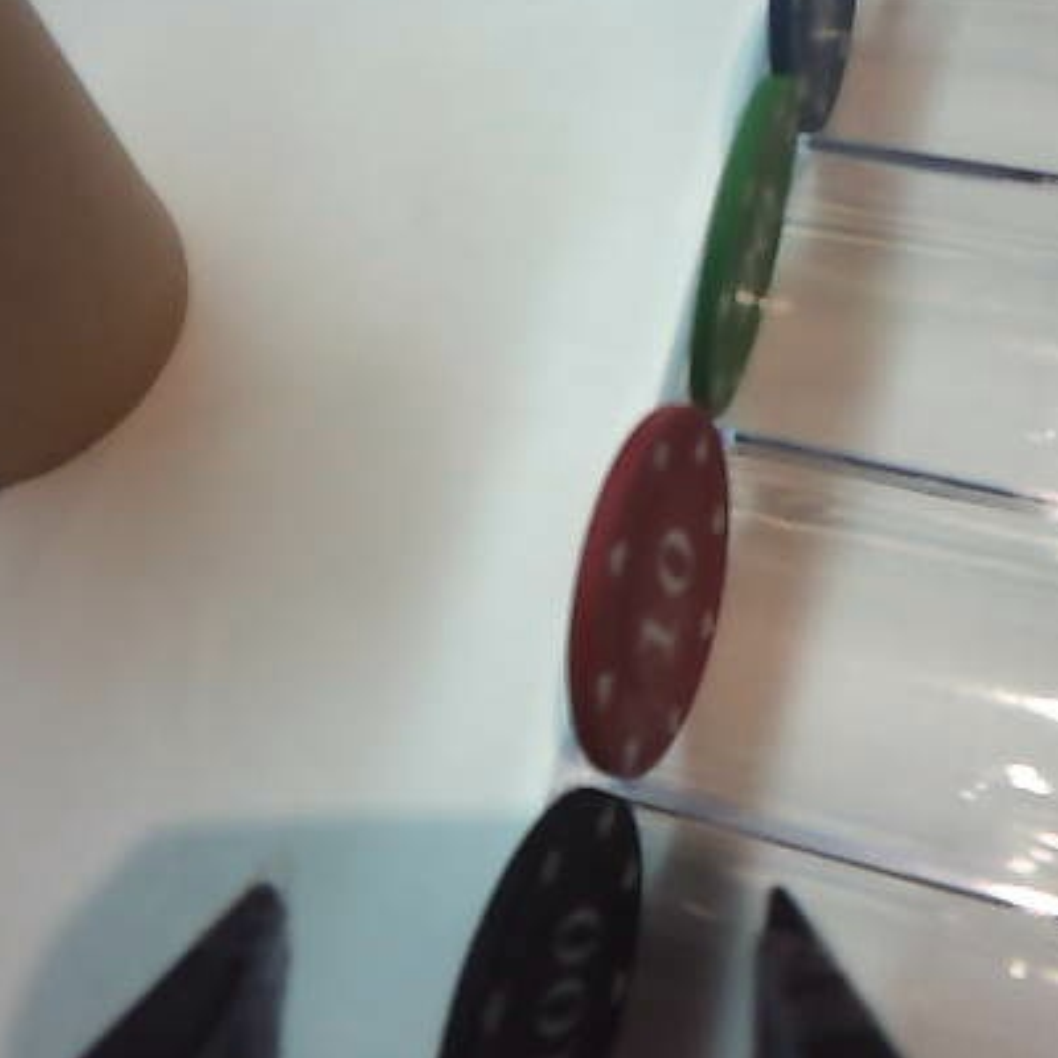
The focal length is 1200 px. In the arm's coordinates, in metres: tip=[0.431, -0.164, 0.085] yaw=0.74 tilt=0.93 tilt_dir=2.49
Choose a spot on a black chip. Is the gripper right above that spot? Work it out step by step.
Black chip: pixel (546, 948)
Where the gripper would land: (529, 934)
Error right in the picture ≈ -0.001 m
Error up in the picture ≈ -0.001 m
Picture right, in the arm's axes = (cos(yaw), sin(yaw)) = (cos(0.74), sin(0.74)) = (0.738, 0.674)
Picture up, in the arm's axes = (-sin(yaw), cos(yaw)) = (-0.674, 0.738)
Move = error right * picture right + error up * picture up = -0.001 * (0.738, 0.674) + (-0.001) * (-0.674, 0.738) = (0.000, -0.001) m
Target = tip + move = (0.431, -0.164) + (0.000, -0.001) = (0.431, -0.165) m
Length of the move = sqrt(0.000^2 + (-0.001)^2) = 0.001 m
Lined up (within 0.02 m)? 0.001 < 0.02, so yes
